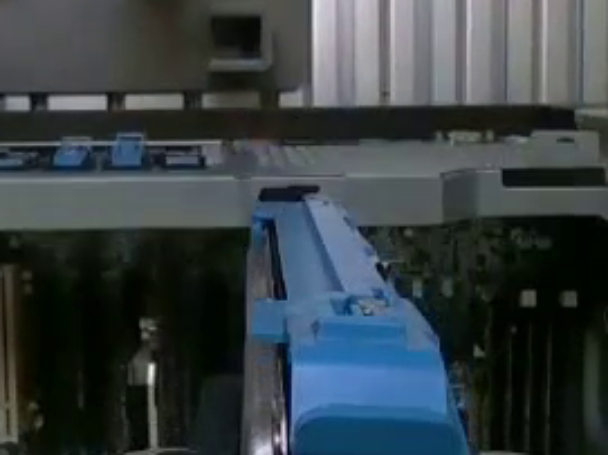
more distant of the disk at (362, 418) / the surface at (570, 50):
The surface at (570, 50)
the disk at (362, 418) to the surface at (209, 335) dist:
34.2 cm
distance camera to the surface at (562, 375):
46.2 cm
